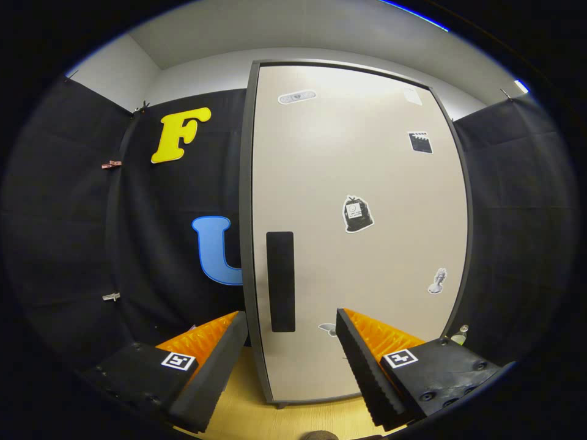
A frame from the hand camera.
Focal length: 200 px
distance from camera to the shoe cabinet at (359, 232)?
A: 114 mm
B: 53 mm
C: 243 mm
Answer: C
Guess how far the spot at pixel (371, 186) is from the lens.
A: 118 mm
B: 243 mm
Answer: B
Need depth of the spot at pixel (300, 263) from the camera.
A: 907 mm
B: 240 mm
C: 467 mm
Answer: B
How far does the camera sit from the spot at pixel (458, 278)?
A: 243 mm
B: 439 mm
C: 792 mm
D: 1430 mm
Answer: A
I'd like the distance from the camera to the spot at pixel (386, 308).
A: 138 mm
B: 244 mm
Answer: B
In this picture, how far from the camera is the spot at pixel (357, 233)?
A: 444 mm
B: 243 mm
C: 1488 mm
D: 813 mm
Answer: B
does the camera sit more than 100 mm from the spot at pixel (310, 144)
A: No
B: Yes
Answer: B
